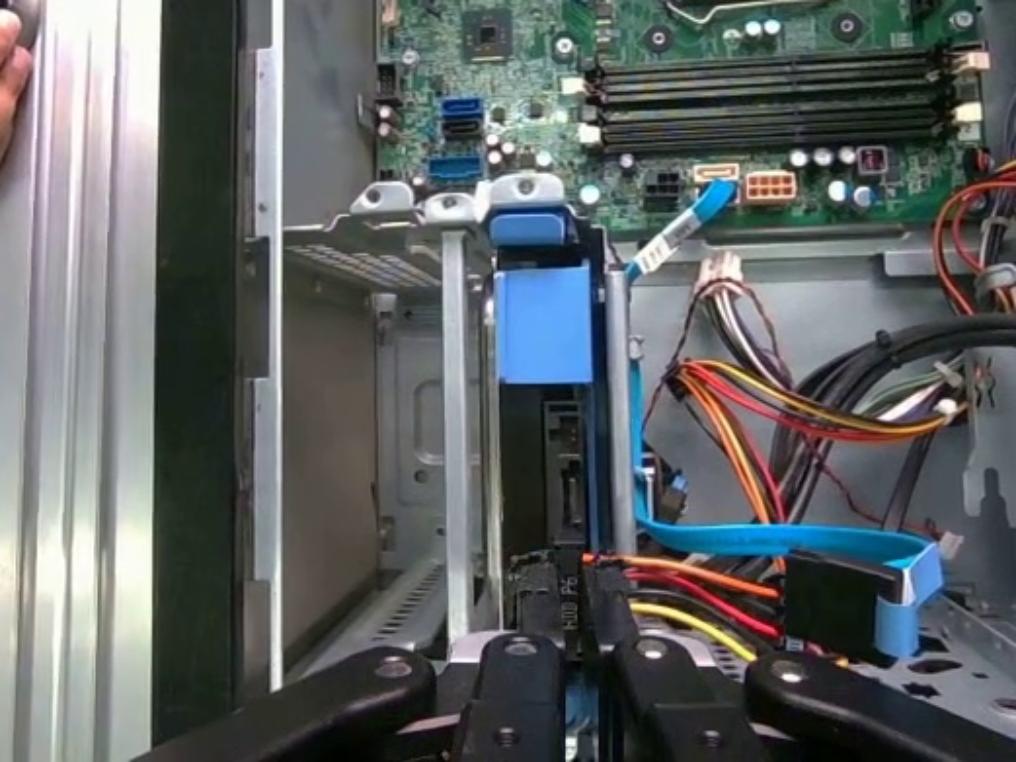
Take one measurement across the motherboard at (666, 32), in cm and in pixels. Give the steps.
True size ≈ 24.8 cm
Endpoints: (381, 32), (977, 32)
Size in pixels = 977 − 381 = 596 px
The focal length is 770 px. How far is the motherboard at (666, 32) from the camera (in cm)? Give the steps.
Depth = focal length × true size ÷ size in pixels = 770 × 24.8 ÷ 596 = 32.0 cm
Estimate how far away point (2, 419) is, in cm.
36.8
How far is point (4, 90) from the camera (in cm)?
36.3
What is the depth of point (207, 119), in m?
0.175
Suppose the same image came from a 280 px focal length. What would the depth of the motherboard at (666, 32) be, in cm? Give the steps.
Depth = focal length × true size ÷ size in pixels = 280 × 24.8 ÷ 596 = 11.7 cm
